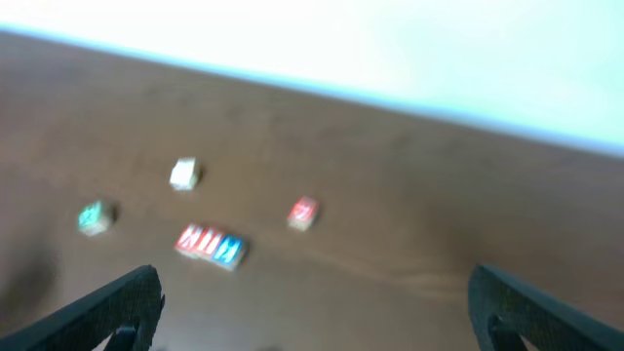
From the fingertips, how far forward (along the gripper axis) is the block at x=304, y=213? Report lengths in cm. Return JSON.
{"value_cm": 35}

